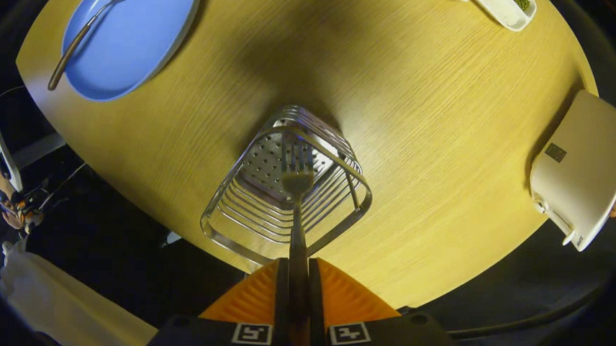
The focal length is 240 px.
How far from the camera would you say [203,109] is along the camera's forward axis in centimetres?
19.8

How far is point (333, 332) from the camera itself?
0.064 m

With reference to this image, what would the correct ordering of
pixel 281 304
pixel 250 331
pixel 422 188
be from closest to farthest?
pixel 250 331 < pixel 281 304 < pixel 422 188

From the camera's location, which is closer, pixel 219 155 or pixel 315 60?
pixel 315 60

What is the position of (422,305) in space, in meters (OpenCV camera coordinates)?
(0.220, 0.290, 0.343)

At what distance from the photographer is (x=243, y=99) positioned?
0.196 meters

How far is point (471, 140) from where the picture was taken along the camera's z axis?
211mm

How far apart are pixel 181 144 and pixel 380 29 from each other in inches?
8.94

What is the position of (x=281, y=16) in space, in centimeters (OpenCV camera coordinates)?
(-2.2, -15.6, 16.1)

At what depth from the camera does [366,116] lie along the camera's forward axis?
0.668 ft

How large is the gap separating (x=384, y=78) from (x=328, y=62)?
0.052 metres

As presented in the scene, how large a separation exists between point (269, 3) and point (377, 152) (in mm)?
190

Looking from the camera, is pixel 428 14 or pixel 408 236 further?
pixel 408 236

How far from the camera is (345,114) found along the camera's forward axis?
0.203m

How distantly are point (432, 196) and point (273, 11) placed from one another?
10.72 inches

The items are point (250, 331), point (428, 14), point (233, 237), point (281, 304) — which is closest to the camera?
point (250, 331)

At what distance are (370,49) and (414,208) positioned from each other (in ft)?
0.651

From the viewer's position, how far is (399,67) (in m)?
0.181

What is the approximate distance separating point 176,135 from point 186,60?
8.6 cm

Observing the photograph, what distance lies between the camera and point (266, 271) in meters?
0.123

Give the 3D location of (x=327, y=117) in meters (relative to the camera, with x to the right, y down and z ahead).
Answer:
(0.017, -0.057, 0.205)

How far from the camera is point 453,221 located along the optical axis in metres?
0.260

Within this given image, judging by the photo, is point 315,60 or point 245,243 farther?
point 245,243
